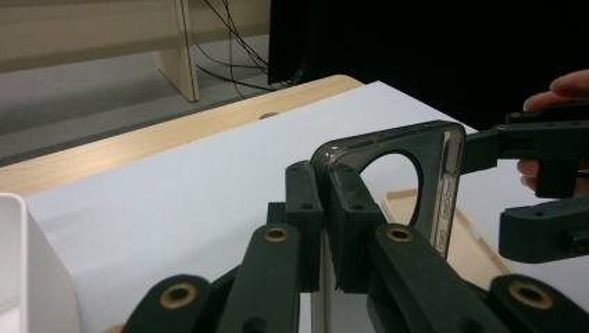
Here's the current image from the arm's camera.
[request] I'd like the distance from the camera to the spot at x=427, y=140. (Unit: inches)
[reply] 4.7 inches
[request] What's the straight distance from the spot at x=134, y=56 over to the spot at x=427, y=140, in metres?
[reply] 2.587 metres
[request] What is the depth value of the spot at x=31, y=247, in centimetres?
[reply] 17.5 centimetres
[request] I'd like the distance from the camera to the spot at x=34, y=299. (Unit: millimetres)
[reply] 154 millimetres
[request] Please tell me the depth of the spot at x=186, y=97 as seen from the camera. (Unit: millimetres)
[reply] 1809 millimetres
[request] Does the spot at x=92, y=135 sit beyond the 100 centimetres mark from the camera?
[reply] Yes
